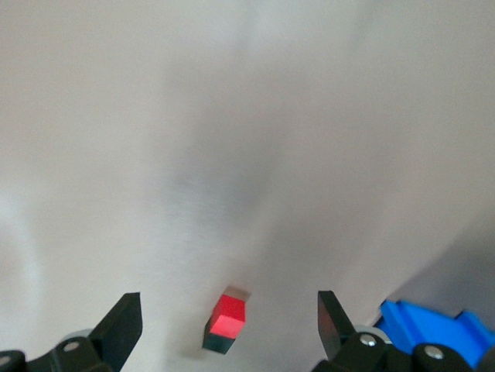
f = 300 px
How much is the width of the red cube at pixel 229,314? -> 4.4 cm
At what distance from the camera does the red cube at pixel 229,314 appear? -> 38.7 cm
